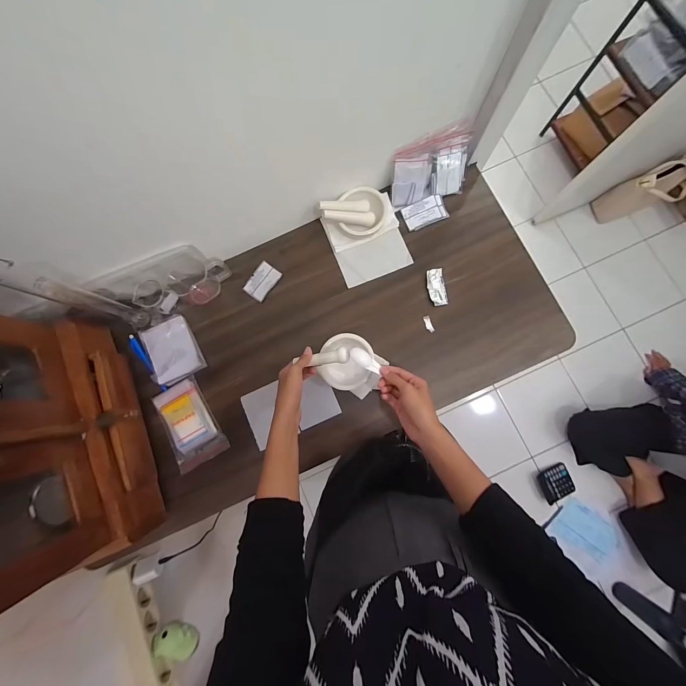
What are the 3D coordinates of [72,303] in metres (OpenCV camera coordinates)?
(-0.431, -0.063, 0.481)

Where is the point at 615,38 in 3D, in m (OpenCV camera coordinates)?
(0.962, -1.075, 1.063)

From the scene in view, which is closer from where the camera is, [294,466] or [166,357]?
[294,466]

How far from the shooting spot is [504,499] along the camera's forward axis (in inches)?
14.86

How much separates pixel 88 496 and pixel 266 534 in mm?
292

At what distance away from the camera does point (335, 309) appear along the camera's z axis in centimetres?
60.7

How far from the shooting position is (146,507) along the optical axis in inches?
19.76

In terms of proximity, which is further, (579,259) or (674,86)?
(579,259)

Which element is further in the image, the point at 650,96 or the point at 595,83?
the point at 595,83

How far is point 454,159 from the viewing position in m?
0.573

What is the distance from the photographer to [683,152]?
1215 millimetres

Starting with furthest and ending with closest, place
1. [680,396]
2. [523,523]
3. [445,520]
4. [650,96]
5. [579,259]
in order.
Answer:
1. [579,259]
2. [680,396]
3. [650,96]
4. [445,520]
5. [523,523]

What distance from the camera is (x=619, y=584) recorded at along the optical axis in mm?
1209

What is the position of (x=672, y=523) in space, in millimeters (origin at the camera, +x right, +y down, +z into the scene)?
(1276, 702, 1169)

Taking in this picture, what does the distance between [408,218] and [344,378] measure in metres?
0.353

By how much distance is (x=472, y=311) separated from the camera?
0.594m

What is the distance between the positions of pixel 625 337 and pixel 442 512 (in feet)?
4.621

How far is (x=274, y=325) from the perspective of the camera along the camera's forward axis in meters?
0.608

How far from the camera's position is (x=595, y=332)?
1367mm

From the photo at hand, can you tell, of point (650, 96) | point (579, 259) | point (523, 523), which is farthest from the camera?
point (579, 259)

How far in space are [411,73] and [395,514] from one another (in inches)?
26.26

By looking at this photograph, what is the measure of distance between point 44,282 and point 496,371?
734 mm

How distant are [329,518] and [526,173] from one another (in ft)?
5.763
